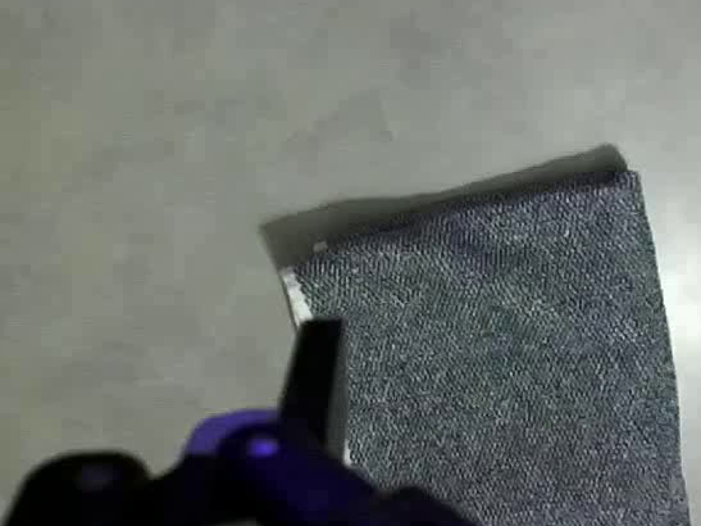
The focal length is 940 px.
The range from the camera to the point at 86,190 is 23.4 inches.
The depth at the point at 656,509 is 24.0 inches.
The point at 544,449 and the point at 168,87 are 12.6 inches apart.
From the lens, the point at 206,35 is about 22.0 inches away.
The point at 86,190 lies at a distance from the point at 561,422 of about 12.8 inches.
Seen from the camera, the point at 168,87 lies at a depth of 22.5 inches.
